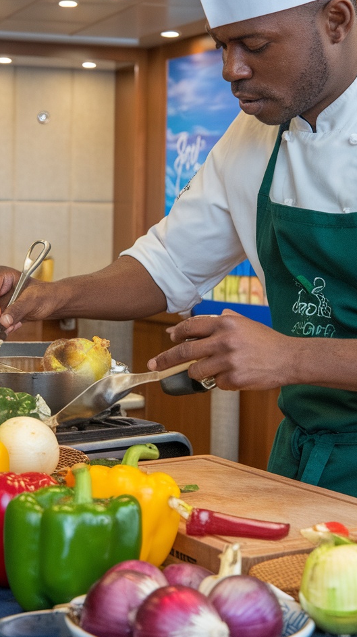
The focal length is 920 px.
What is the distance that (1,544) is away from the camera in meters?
0.98

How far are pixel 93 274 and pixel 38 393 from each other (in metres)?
0.40

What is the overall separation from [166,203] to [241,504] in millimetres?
4394

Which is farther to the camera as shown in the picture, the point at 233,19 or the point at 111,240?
the point at 111,240

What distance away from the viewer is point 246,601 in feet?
2.55

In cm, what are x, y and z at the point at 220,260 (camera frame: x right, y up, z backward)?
(9, 12, -191)

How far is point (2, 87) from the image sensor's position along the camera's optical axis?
5718 millimetres

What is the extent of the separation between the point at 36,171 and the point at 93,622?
5229mm

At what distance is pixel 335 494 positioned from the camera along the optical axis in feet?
4.25

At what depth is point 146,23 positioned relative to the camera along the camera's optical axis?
16.2ft

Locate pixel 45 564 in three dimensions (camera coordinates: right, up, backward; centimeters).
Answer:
(-13, -24, -90)

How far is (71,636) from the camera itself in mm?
850

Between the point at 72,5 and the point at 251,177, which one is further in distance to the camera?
the point at 72,5

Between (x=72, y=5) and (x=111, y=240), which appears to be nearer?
(x=72, y=5)

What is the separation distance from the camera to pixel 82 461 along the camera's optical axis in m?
1.36

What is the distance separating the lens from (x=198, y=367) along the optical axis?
128 cm

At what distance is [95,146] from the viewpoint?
5.98 m

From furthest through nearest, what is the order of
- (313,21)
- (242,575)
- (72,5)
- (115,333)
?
1. (115,333)
2. (72,5)
3. (313,21)
4. (242,575)

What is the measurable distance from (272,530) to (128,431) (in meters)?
0.62

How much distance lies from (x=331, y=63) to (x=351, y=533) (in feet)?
2.46

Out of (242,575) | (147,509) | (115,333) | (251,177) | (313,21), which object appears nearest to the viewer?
(242,575)

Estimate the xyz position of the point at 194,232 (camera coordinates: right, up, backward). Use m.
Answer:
(0.03, 0.17, -1.86)

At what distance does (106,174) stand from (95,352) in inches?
172
